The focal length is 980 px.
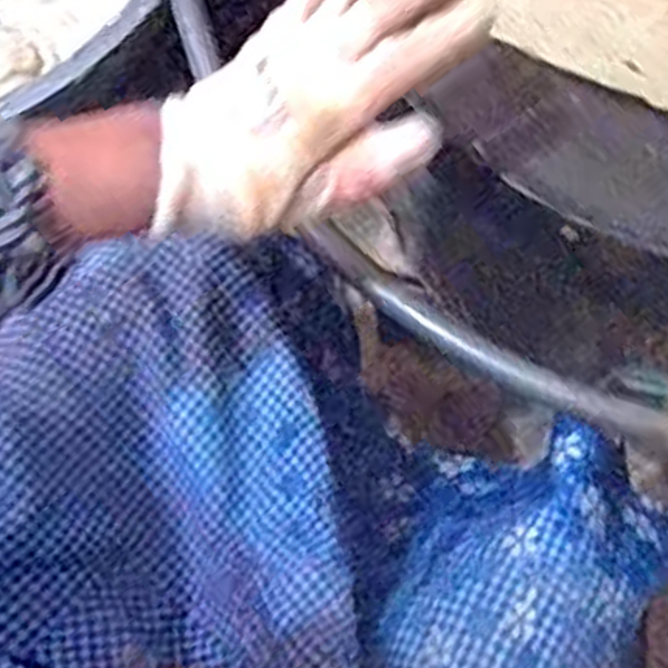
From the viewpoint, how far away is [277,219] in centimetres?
43.5

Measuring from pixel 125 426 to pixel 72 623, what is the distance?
101mm

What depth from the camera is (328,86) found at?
418 mm

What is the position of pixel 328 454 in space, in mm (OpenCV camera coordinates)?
(-1, 64, 551)

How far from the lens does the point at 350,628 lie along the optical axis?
0.501 m

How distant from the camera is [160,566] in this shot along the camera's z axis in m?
0.536

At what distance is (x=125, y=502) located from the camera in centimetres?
54.9

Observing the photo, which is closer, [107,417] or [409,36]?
[409,36]

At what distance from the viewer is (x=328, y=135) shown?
420mm

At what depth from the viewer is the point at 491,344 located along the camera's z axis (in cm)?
52.6

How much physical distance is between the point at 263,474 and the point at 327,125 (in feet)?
0.700

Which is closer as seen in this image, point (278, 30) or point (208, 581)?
point (278, 30)

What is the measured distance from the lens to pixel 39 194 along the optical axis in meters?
0.399

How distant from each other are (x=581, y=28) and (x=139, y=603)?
394 mm

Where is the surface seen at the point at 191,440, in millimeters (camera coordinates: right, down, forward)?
(-75, 56, 560)

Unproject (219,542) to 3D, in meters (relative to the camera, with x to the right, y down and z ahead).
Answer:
(-0.057, 0.107, 0.538)

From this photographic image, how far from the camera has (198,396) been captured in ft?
1.856

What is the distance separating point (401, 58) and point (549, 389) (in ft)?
0.657

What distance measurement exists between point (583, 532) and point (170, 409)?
0.766 feet

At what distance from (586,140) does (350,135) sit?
162mm
